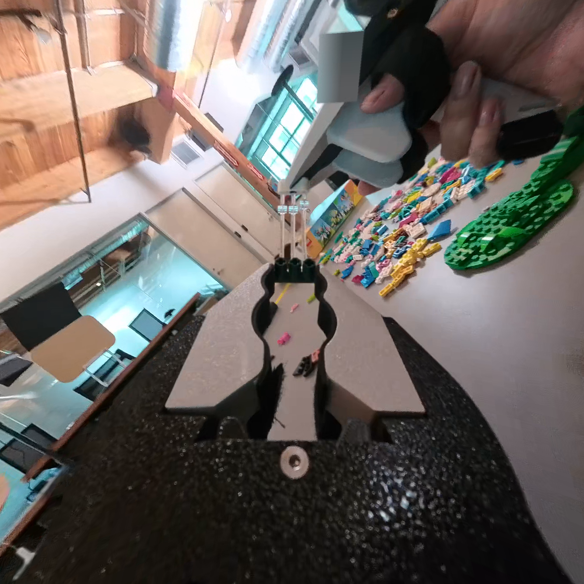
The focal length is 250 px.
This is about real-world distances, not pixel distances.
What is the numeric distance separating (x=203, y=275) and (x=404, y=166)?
4.444 metres

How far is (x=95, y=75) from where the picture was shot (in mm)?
2802

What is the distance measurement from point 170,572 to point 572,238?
0.236 m

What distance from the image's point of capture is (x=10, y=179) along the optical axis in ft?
9.789

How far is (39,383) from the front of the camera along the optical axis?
280.4 centimetres

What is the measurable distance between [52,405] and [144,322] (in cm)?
175.9

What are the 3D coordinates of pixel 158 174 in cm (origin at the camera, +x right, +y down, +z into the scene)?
(-232.5, -204.9, 427.1)

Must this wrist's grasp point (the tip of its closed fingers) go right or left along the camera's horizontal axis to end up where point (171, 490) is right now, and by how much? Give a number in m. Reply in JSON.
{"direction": "left", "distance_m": 0.023}

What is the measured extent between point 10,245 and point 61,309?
2791 mm

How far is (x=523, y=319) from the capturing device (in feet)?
0.464

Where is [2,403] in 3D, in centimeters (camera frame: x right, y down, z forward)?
(-309.4, 119.0, 262.2)

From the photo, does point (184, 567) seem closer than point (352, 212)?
Yes

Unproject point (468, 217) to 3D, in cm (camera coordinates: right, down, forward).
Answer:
(18.0, -7.6, 25.0)

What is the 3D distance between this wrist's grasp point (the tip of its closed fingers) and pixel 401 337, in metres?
0.083

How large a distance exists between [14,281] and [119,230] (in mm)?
1337

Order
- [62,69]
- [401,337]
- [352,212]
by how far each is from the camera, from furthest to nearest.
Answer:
[62,69] → [352,212] → [401,337]

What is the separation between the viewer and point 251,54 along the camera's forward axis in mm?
4052

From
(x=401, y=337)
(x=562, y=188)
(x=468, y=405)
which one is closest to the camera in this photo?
(x=468, y=405)

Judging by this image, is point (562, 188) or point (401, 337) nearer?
point (401, 337)

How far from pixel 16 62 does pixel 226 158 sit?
2094 mm

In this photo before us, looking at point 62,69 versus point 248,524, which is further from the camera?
point 62,69

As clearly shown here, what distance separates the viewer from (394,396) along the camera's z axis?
6.6 cm

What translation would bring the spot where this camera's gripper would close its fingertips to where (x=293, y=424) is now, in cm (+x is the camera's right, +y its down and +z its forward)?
(0.1, 14.1, 8.1)

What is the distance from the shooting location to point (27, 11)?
2043mm

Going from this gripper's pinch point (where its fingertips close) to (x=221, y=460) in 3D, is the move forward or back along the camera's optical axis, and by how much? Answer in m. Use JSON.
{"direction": "back", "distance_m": 0.102}

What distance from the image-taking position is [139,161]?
414.4 centimetres

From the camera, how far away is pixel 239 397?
67 millimetres
